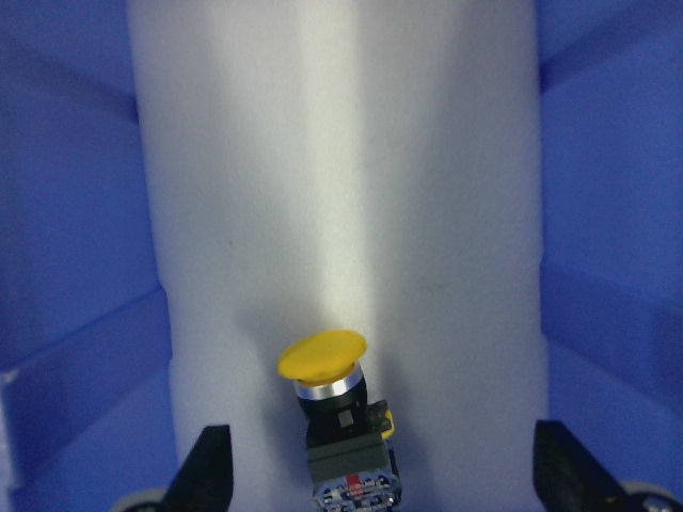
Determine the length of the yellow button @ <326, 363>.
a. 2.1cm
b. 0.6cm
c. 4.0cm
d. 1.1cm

c

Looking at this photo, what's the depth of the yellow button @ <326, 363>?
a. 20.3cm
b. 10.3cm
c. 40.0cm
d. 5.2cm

a

